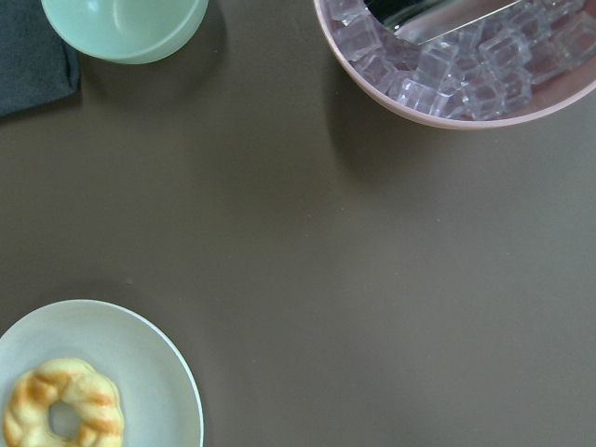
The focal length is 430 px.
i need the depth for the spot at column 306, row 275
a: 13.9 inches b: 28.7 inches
a
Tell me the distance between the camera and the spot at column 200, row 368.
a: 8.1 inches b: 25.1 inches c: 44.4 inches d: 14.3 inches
d
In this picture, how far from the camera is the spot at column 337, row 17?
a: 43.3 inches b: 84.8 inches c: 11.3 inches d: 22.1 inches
c
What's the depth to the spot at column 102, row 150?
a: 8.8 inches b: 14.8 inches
b
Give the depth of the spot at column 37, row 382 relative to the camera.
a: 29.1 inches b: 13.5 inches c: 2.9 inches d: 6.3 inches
b
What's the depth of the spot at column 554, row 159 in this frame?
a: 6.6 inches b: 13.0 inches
b
